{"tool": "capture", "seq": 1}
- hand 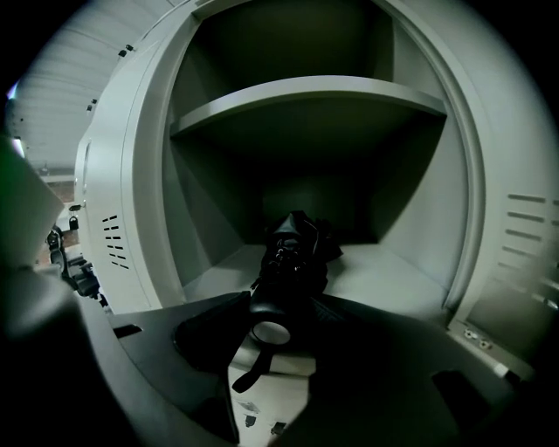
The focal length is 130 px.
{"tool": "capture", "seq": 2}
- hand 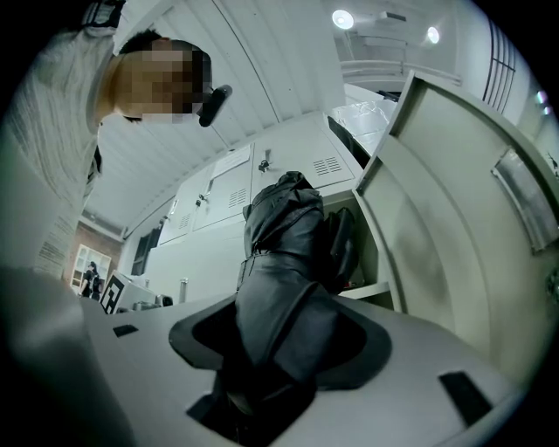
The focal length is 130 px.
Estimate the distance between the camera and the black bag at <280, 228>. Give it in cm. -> 10.6 cm
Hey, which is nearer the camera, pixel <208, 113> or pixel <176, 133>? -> pixel <208, 113>
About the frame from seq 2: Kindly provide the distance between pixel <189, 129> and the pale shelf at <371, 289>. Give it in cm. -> 209.5 cm
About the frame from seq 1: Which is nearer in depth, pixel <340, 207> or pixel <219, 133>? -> pixel <219, 133>
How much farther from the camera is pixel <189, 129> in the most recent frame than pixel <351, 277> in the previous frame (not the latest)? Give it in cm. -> 107.3 cm
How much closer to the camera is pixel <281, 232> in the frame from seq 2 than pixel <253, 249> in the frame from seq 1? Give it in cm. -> 17.8 cm
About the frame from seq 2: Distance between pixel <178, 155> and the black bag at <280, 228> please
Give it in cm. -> 222.1 cm
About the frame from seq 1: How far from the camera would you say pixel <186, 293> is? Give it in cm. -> 12.7 cm
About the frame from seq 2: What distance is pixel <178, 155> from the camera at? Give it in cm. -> 147.0 cm
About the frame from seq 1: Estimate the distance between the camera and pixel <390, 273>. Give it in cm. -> 14.2 cm
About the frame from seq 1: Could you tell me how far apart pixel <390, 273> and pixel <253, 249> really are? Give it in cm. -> 25.4 cm
